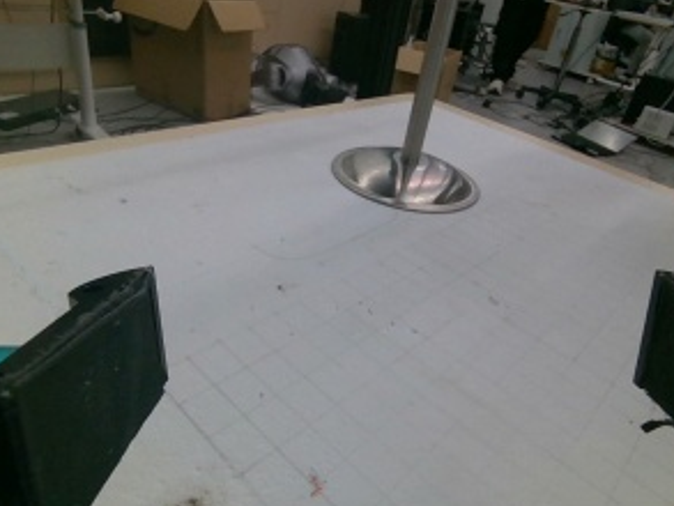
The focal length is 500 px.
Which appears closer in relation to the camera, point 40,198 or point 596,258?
point 40,198

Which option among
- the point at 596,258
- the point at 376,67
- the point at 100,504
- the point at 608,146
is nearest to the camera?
the point at 100,504

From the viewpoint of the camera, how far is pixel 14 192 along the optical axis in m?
0.376

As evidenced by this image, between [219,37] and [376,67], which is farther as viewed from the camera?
[219,37]

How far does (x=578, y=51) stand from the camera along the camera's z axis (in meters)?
3.748

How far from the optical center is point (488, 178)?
0.549 meters

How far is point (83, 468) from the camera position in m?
0.063

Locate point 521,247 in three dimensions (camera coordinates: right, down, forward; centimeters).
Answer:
(15.6, -0.5, 41.9)

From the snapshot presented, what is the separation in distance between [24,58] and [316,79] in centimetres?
130.0

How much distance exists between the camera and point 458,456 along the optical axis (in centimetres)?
23.1

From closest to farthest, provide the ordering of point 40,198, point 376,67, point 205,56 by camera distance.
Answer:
point 40,198
point 376,67
point 205,56

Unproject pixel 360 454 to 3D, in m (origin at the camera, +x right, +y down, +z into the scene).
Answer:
(0.011, 0.092, 0.225)

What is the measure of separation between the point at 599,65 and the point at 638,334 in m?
4.151

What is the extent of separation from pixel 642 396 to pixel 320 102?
2473mm

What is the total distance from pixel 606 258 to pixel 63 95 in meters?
2.296

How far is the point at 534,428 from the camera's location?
0.827 ft

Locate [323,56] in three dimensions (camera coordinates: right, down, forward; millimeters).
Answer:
(-90, -1321, 3377)

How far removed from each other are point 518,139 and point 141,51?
2206mm

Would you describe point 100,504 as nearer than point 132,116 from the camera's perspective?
Yes

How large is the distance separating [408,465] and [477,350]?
98mm

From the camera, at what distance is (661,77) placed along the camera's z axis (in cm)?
321.4

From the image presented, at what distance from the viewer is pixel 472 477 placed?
0.731 ft

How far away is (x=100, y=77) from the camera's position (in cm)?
244.4
